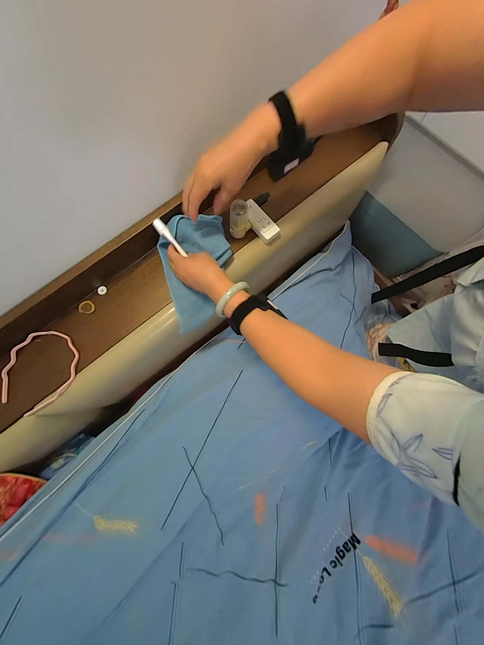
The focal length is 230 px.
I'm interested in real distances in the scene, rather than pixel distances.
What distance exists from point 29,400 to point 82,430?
20.6 cm

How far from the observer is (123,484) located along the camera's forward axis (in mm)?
488

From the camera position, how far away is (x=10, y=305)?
0.381m

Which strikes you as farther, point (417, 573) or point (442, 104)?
point (417, 573)

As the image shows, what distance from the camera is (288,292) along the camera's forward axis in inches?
25.24

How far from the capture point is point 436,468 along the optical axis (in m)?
0.173

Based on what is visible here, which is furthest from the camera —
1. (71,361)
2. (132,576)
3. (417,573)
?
(417,573)

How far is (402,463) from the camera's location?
0.652ft

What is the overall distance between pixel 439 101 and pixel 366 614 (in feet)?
3.351

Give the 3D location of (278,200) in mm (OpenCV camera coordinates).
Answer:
(78, -259, 486)

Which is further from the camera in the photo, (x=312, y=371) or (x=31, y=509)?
(x=31, y=509)

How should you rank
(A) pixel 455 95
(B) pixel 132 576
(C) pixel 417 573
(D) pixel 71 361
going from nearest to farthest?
1. (A) pixel 455 95
2. (D) pixel 71 361
3. (B) pixel 132 576
4. (C) pixel 417 573

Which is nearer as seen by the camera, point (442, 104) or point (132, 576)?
point (442, 104)

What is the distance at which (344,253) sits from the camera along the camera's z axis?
0.706m

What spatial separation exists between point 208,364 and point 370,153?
618 millimetres

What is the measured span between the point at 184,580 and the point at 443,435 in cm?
71.6

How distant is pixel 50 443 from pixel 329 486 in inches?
27.64

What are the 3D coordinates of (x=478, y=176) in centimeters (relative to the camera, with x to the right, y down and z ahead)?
(69.1, -42.6, 66.7)

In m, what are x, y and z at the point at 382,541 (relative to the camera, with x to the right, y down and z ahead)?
(0.364, 0.569, 0.592)

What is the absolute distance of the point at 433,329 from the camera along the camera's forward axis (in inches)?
19.53

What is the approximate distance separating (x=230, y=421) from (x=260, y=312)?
0.321 meters

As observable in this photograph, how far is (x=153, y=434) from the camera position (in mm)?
525

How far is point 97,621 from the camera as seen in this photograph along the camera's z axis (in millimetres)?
484
